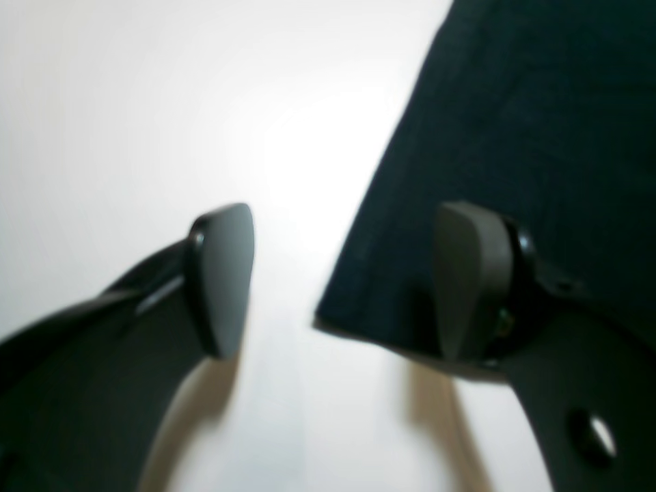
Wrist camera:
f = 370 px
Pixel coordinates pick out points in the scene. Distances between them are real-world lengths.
A straight line from the point at (x=305, y=240) to the point at (x=393, y=48) would be 109mm long.
The camera sees the point at (x=305, y=240) at a depth of 163mm.
Between the point at (x=305, y=26) and the point at (x=408, y=201), the distance is 105mm.
The point at (x=408, y=201) is at a depth of 171mm.
The actual distance between the point at (x=404, y=156) and the point at (x=484, y=48) is close to 77mm.
